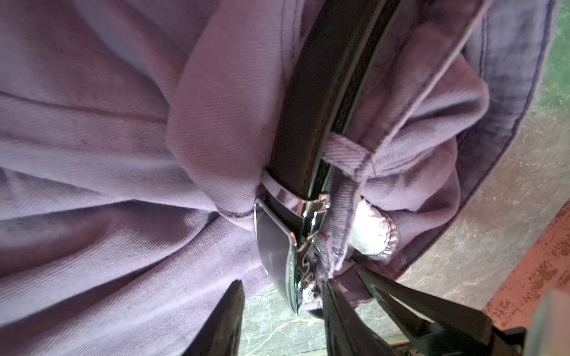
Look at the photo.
Along the gripper's pointing direction, the belt lies ahead of the fingertips by twenty-two millimetres.
The left-right offset of the belt with respect to the end effector is twenty-one millimetres to the right.
